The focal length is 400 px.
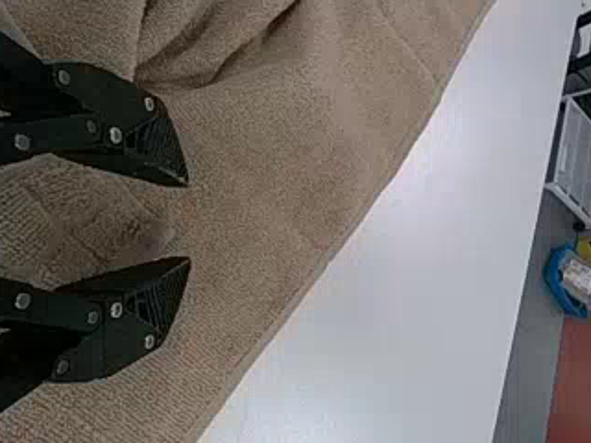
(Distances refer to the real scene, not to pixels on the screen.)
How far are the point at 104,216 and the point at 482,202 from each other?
307mm

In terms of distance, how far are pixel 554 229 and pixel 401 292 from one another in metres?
1.947

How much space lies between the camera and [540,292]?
1.733 metres

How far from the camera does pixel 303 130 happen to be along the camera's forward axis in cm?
24.4

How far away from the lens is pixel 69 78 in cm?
13.2

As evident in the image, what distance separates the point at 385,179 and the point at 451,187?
86mm

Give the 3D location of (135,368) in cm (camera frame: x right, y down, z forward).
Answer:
(-7.6, 7.0, 19.8)

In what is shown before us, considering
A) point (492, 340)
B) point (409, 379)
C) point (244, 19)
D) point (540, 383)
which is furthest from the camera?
point (540, 383)

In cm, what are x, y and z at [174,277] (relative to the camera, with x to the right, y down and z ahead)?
(-4.9, 2.3, 16.9)

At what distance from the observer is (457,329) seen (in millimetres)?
319

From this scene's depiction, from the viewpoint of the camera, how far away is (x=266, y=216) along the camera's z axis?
23.6cm

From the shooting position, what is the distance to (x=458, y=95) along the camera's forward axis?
358mm

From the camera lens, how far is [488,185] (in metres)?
0.363

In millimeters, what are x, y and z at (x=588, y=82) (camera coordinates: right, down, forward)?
(1655, -791, 2121)

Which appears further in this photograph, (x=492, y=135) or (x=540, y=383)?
(x=540, y=383)

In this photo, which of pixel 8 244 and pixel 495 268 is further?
pixel 495 268

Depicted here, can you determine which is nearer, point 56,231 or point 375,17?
point 56,231

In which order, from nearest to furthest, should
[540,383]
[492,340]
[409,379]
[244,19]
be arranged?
[244,19], [409,379], [492,340], [540,383]

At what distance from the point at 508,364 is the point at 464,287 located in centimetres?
152.8

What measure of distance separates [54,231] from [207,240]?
7.0cm

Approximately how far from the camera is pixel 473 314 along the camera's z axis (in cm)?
33.0

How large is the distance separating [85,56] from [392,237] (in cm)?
21.9

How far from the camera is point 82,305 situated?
0.438ft
